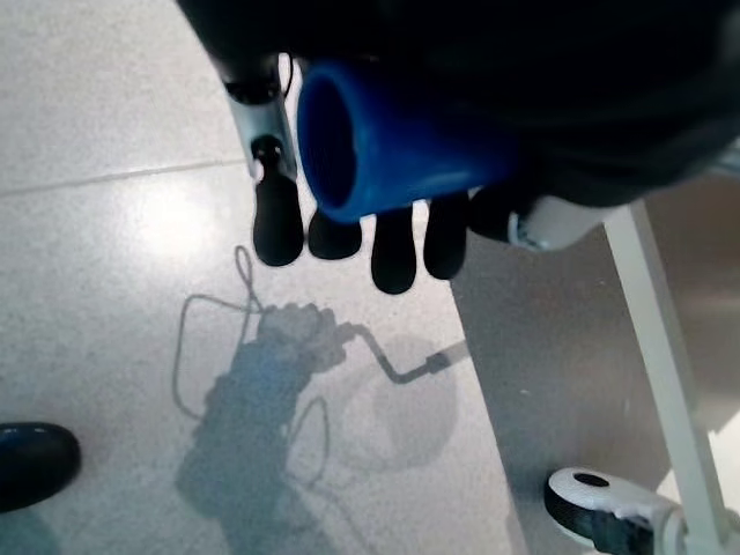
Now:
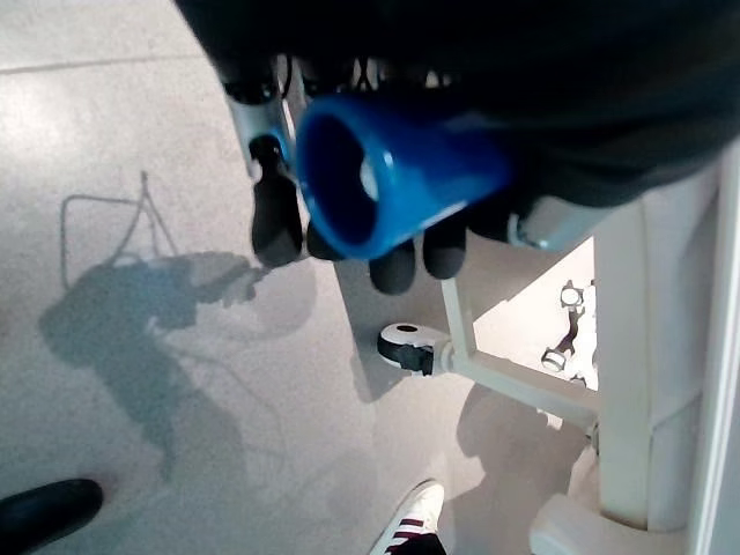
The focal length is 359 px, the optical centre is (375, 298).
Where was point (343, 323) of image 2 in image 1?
[494, 461]
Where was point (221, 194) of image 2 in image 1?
[355, 294]
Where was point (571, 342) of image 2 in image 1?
out of view
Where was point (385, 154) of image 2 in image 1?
moved
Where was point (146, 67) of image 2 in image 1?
hidden
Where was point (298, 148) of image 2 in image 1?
on the gripper
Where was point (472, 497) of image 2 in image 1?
out of view
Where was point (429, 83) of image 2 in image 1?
moved
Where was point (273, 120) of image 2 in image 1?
on the gripper
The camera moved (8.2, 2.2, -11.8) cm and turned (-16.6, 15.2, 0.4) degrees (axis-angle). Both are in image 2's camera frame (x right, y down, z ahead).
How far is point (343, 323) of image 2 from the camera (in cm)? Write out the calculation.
Same point in image 1: (494, 461)
Lens distortion: small
With the camera's turn undone = (494, 461) rotated by (16.6, -15.2, -0.4) degrees = (390, 342)
Parallax in x = 390 − 343 = 47 px
Pixels from centre = 390 − 375 = 15 px
Depth = (focal length × move right − pixels from centre × move ahead) / parallax = (359 × 8.2 − 15 × (-11.8)) / 47 = (2943.8 − (-177)) / 47 = 3120.8 / 47 = 66.4 cm
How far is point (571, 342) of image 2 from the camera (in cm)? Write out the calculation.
Same point in image 1: out of view, so can't triangulate
Depth by eye ≈ 118.3 cm
